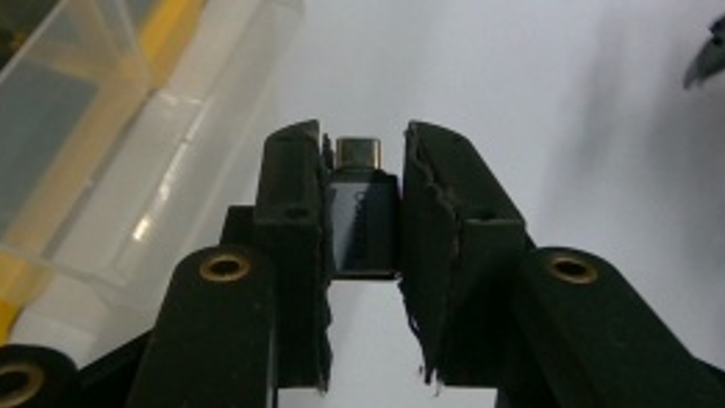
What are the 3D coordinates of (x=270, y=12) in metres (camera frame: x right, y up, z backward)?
(-0.031, 0.063, -0.194)

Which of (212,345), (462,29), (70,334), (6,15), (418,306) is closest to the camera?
(212,345)

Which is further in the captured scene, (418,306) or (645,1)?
(645,1)

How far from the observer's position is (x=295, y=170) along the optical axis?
0.293ft

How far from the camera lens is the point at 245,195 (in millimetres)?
273

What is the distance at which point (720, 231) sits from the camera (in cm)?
27.5

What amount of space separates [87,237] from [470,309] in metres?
0.224

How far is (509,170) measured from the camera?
0.936ft

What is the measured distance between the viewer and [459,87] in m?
0.308

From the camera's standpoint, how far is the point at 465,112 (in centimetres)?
30.0

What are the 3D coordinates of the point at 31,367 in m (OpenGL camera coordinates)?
(-0.033, -0.017, -0.059)

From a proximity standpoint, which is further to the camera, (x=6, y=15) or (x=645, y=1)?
(x=645, y=1)

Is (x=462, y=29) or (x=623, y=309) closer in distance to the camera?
(x=623, y=309)

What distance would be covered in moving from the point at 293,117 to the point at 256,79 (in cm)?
10.7

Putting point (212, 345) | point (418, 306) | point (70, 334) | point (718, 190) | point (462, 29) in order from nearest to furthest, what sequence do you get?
point (212, 345) → point (418, 306) → point (70, 334) → point (718, 190) → point (462, 29)

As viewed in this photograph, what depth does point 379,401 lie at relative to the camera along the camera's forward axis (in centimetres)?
23.4

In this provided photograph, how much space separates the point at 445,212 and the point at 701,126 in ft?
0.895

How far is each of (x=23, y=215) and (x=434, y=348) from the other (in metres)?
0.201

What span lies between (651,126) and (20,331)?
0.298 m

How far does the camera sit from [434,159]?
0.090 meters

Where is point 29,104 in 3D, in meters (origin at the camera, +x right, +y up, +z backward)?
(-0.116, 0.035, -0.198)

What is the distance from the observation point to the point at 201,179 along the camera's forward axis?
0.168m

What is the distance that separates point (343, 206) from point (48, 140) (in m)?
0.179
